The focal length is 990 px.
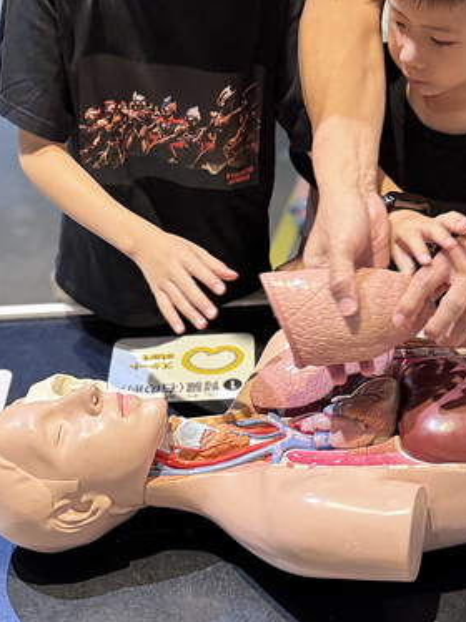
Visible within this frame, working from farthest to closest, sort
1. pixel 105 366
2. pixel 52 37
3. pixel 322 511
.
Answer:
pixel 105 366 → pixel 52 37 → pixel 322 511

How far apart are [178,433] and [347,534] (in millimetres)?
295

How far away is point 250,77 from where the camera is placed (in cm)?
147

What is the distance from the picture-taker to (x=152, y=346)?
5.56ft

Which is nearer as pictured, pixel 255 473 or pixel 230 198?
pixel 255 473

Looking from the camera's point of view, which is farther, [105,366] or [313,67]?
[105,366]

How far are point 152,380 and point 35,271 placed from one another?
1.40m

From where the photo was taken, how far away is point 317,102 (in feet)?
4.33

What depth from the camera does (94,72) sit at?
1432 millimetres

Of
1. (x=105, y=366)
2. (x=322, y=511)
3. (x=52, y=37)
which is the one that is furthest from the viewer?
(x=105, y=366)

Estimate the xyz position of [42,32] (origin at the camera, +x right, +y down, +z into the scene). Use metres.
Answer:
(-0.25, -0.38, 1.38)

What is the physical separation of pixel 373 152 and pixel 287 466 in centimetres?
43

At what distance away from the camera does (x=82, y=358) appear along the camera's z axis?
1675mm

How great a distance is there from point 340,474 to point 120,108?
65cm

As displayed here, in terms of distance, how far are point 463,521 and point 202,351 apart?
61 centimetres

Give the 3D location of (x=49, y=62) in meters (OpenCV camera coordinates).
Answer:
(-0.25, -0.34, 1.40)

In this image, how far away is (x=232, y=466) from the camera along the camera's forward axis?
4.16 feet

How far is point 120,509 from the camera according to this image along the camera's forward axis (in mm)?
1282

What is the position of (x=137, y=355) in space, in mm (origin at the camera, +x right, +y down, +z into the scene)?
(-157, 74, 1678)

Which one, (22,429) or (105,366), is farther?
(105,366)

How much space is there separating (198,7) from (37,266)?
1688mm

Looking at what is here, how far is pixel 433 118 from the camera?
1415mm

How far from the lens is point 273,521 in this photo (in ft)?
3.82
